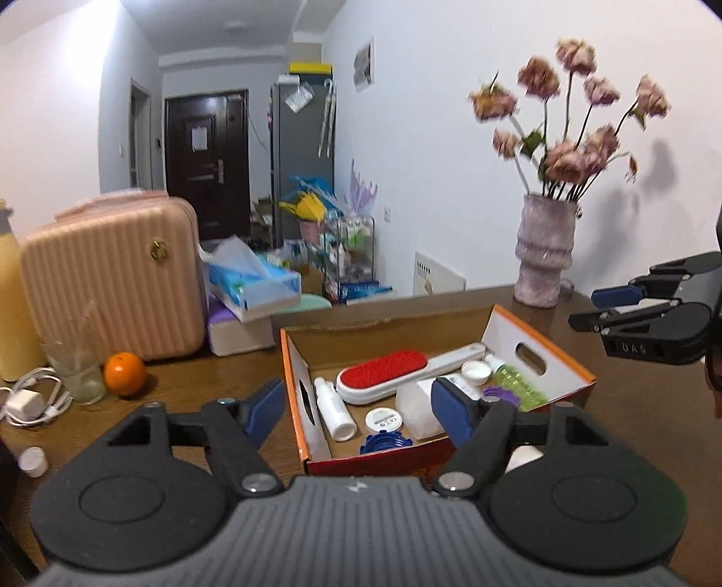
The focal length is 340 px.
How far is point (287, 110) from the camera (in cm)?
254.7
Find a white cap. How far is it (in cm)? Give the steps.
Position in the image: (382, 418)
Edges: (365, 422), (401, 417)
Size in pixels = √((401 - 365)² + (422 - 417)²) = 36 px
Actual size ≈ 4.0 cm
Depth = focal length × actual size / size in pixels = 340 × 4.0 / 36 = 37.8 cm
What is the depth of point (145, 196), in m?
0.415
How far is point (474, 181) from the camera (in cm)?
116.5
